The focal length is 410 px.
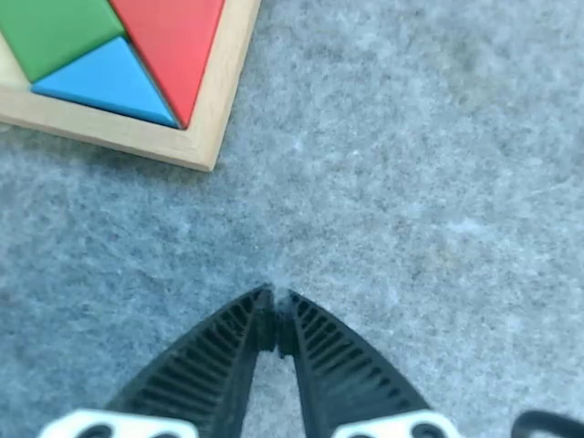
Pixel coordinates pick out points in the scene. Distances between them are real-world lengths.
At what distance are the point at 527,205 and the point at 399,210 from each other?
4.5 centimetres

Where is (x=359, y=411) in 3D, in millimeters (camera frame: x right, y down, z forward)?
(11, 37, 80)

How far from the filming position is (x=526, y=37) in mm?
150

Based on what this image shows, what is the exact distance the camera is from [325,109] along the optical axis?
0.472 feet

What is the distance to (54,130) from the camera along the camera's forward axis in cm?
13.3

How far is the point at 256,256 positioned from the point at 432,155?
0.070 meters

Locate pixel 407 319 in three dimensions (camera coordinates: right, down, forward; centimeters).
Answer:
(3.5, 3.3, 13.6)

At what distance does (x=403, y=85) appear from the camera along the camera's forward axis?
0.479 ft

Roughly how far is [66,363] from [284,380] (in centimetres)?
6.8

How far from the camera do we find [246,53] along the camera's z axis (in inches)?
5.74

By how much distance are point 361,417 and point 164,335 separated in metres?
0.077

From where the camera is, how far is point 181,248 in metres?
0.136

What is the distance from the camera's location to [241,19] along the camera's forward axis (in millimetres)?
138

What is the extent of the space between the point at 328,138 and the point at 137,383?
0.311 feet

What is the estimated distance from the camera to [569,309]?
0.454ft

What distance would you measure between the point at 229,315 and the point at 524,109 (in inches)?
4.86

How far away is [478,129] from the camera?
145 millimetres

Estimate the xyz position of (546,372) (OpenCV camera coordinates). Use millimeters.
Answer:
(80, 50, 135)
